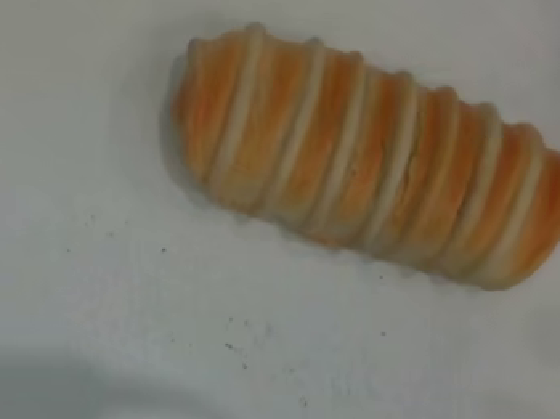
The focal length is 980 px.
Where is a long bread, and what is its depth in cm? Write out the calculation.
Pixel: (376, 154)
Opposite edges: (337, 248), (403, 72)
Span in pixels = sqrt((403 - 337)^2 + (248 - 72)^2) = 188 px
Real span ≈ 5.9 cm
Depth = focal length * real span / span in pixels = 980 * 5.9 / 188 = 30.8 cm
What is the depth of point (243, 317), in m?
0.330
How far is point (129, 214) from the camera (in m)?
0.327
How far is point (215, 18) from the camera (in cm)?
33.9
